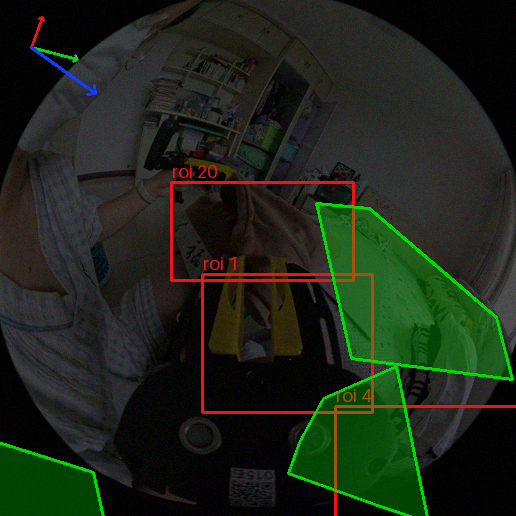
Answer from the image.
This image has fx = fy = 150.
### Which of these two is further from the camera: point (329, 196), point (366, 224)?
point (329, 196)

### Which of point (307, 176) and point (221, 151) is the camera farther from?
point (307, 176)

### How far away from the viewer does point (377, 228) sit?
1.76 metres

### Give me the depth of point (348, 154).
1.79 metres

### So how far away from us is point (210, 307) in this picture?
0.08 metres

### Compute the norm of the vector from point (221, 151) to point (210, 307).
2.16 metres

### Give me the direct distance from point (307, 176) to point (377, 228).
1.26 metres

